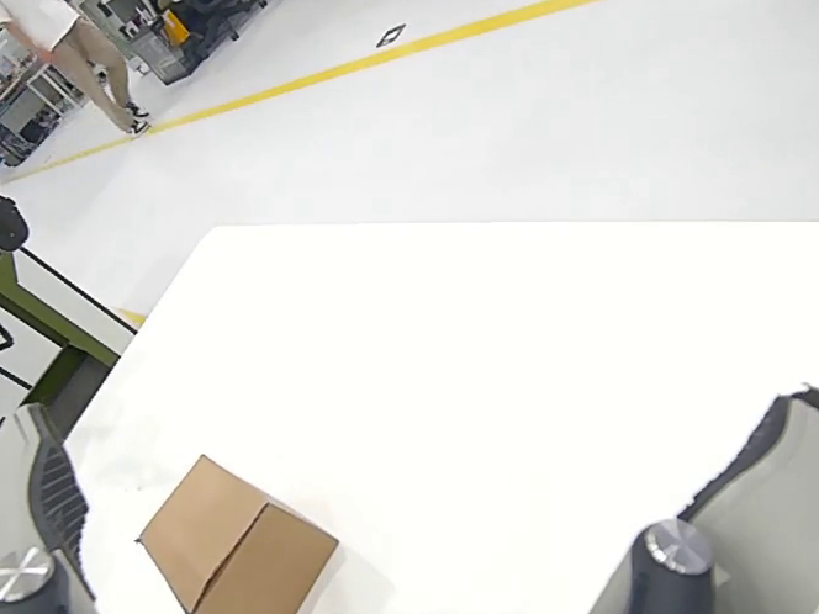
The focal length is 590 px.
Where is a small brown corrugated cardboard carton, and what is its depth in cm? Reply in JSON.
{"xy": [241, 564], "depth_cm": 35.8}
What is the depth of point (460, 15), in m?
2.183
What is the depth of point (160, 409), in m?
0.652
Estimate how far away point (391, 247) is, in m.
0.566
